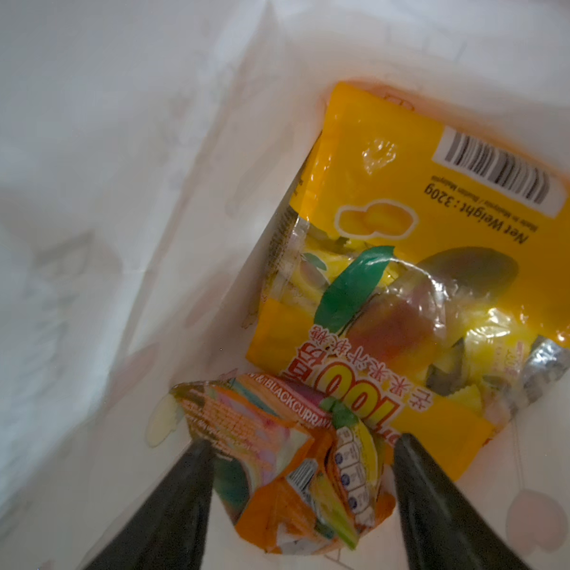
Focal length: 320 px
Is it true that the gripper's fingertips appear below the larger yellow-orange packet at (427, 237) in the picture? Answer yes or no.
yes

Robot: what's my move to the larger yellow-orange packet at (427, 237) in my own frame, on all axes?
right by 5.5 centimetres, up by 3.8 centimetres, forward by 6.6 centimetres

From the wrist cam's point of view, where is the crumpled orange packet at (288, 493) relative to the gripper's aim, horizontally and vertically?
left by 0.6 centimetres, down by 8.3 centimetres

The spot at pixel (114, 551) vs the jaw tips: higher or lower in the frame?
lower

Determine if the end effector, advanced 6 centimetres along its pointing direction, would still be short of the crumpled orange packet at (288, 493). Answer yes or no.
no

